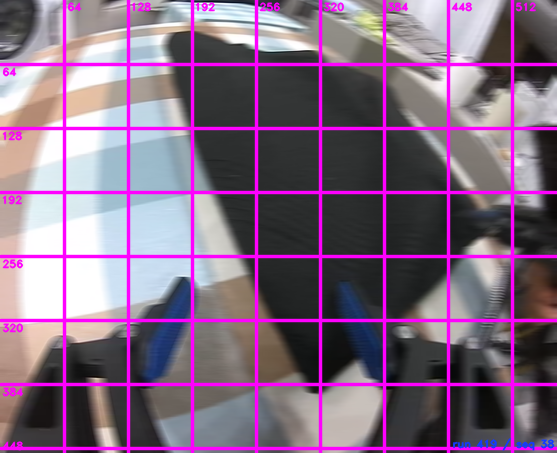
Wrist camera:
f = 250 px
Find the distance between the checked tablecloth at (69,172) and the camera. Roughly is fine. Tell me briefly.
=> Somewhere near 15cm.
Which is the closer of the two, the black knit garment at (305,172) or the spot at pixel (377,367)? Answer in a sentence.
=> The nearer one is the spot at pixel (377,367).
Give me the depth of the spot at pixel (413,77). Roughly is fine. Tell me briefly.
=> Somewhere near 48cm.
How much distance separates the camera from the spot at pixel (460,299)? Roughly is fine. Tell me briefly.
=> Roughly 19cm.
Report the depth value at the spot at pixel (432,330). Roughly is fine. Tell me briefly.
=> Around 16cm.
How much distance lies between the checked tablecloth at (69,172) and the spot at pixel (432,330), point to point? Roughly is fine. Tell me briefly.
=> approx 32cm
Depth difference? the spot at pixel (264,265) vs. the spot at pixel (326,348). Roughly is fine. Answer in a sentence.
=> My estimate is 2cm.
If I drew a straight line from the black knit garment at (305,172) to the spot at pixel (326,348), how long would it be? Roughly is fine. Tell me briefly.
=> Straight line: 13cm.
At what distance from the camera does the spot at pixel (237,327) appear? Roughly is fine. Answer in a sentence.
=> I'd estimate 13cm.
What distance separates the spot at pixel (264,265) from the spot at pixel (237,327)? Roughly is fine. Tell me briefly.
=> Estimated: 4cm.
